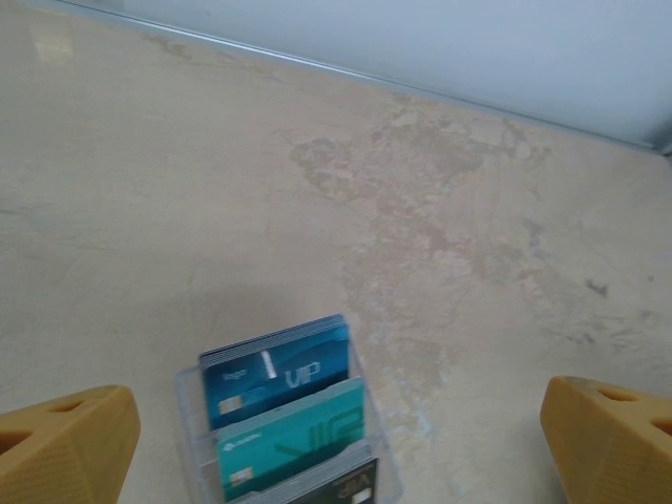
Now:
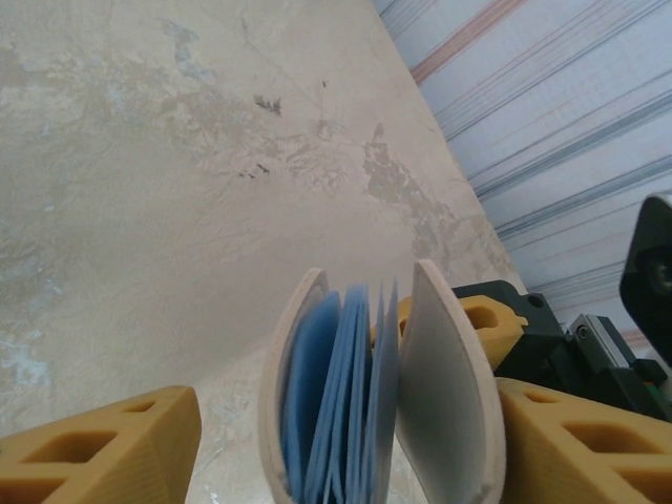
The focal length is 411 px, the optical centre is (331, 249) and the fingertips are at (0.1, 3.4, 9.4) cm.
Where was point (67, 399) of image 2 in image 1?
[439, 455]
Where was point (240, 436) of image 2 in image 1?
out of view
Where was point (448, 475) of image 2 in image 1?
out of view
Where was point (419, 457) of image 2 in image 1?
out of view
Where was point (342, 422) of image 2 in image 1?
out of view
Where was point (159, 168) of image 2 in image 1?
[512, 317]
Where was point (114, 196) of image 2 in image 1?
[483, 329]
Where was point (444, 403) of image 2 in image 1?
out of view
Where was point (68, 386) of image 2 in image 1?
[440, 447]
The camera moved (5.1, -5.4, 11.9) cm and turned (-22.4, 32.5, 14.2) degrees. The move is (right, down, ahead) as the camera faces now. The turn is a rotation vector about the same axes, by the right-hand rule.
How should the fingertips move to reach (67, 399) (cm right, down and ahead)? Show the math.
In image 1: (439, 455)
Lens distortion: small
With the camera's turn undone = (439, 455) rotated by (22.4, -32.5, -14.2) degrees = (224, 276)
Shift in x = 224 - 67 = 157 px
Pixels from centre = 224 - 331 = -107 px
Depth = (focal length * move right - pixels from centre * move ahead) / shift = (411 * 5.1 - (-107) * 11.9) / 157 = (2096.1 - (-1273.3)) / 157 = 3369.4 / 157 = 21.5 cm
Right of the camera ~ -14.0 cm
Down from the camera ~ 8.0 cm
From the fingertips = (right, down, depth) - fingertips = (-14.0, 8.0, 21.5) - (0.1, 3.4, 9.4) = (-14.1, 4.6, 12.1) cm
Between the fingers? no
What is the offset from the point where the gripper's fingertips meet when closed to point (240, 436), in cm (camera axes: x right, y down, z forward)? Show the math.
In image 1: out of view, so can't triangulate
Depth by eye ~ 25.8 cm
Right of the camera = (x - centre x) * depth / focal length = (240 - 331) * 25.8 / 411 = -5.7 cm
Down from the camera = (y - centre y) * depth / focal length = (436 - 249) * 25.8 / 411 = 11.7 cm
From the fingertips = (right, down, depth) - fingertips = (-5.7, 11.7, 25.8) - (0.1, 3.4, 9.4) = (-5.8, 8.3, 16.4) cm
Between the fingers? no
